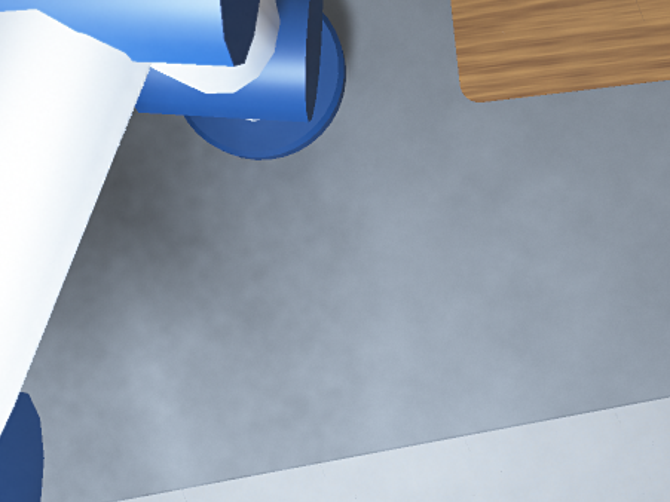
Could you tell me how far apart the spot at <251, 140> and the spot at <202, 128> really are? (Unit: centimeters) 4
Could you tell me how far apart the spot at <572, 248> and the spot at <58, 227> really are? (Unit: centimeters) 49
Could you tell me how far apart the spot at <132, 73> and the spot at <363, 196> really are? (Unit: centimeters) 43
